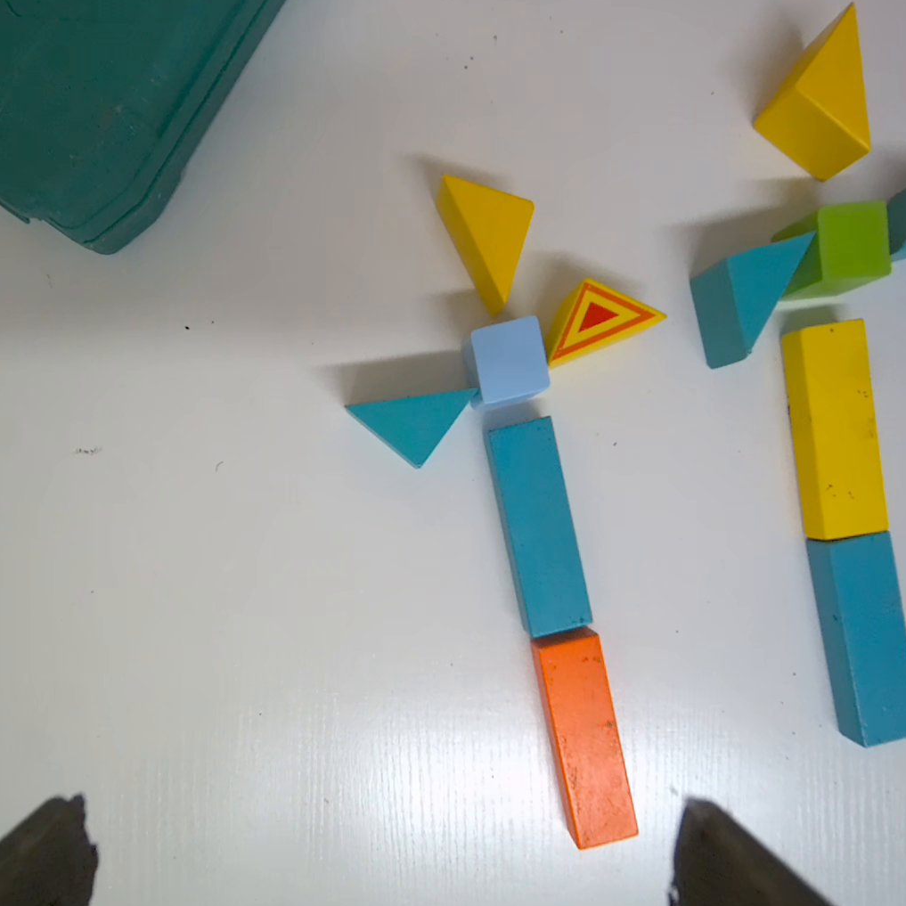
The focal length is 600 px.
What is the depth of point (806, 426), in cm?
27.3
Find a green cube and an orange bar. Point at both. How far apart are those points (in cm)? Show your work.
Green cube: at (849, 259), depth ≈ 25.2 cm
Orange bar: at (570, 657), depth ≈ 27.0 cm
Gap across the image ≈ 19.7 cm
Depth gap = 27.0 − 25.2 = 1.8 cm
Straight-line distance = √(gap across the image² + depth gap²) = √(19.7² + 1.8²) = 19.8 cm
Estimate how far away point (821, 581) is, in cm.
27.9
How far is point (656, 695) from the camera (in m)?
0.285
